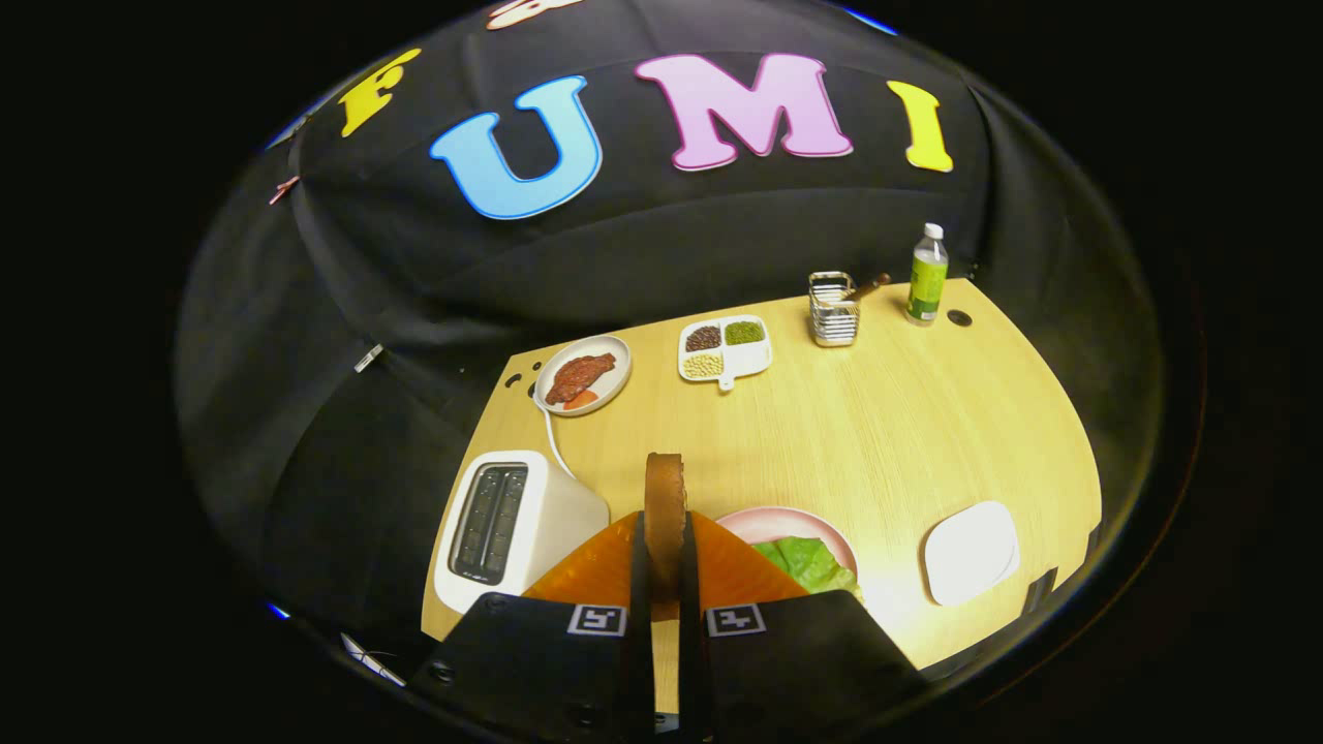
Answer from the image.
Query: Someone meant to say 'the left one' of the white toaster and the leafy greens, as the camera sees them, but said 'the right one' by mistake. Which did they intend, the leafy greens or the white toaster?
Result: The white toaster
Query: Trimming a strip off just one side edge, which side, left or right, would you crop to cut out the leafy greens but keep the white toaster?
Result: Right
